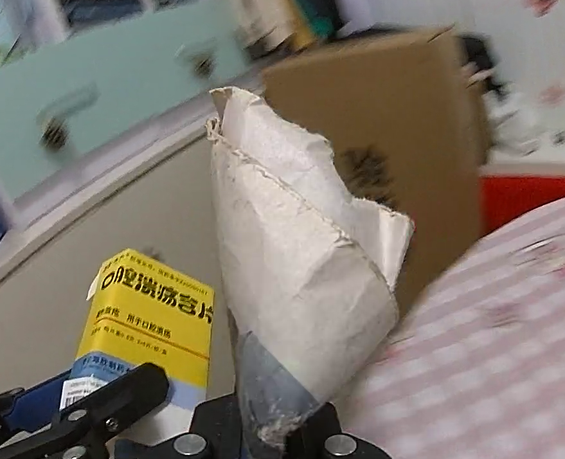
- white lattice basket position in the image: not in view
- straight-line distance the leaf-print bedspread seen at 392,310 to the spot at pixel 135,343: not in view
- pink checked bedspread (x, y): 552,387
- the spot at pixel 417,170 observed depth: 83.3 cm
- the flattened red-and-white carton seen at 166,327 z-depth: not in view
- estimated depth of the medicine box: 17.2 cm
